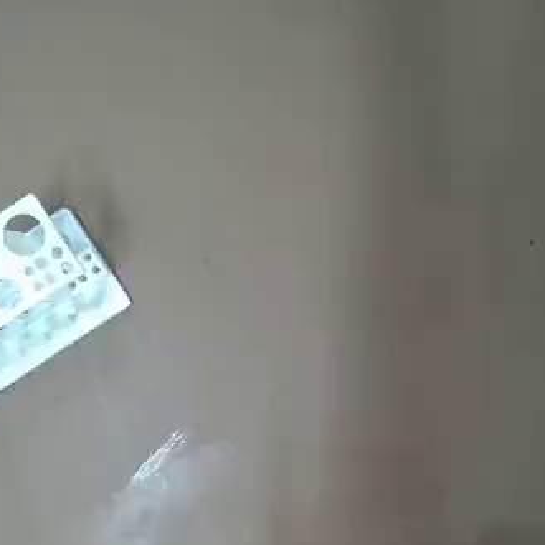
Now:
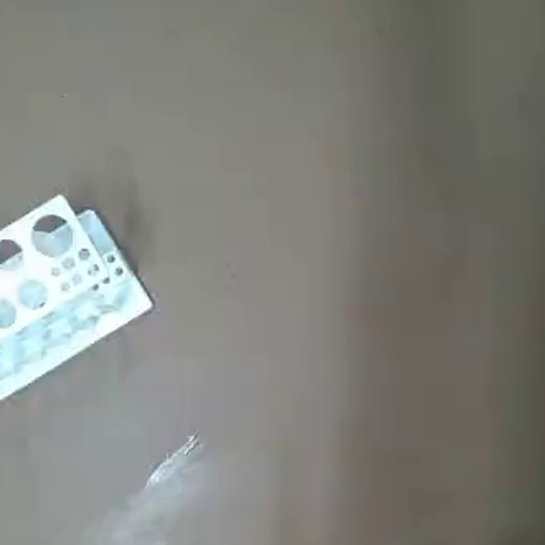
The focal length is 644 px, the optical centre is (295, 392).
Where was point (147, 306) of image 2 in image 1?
[126, 303]
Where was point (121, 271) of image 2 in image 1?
[98, 269]
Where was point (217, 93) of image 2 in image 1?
[189, 88]
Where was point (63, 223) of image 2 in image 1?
[37, 223]
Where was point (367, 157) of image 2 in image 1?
[342, 148]
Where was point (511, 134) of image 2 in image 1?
[486, 121]
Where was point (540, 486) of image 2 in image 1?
[526, 474]
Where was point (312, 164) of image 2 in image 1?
[287, 156]
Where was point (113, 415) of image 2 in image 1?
[95, 414]
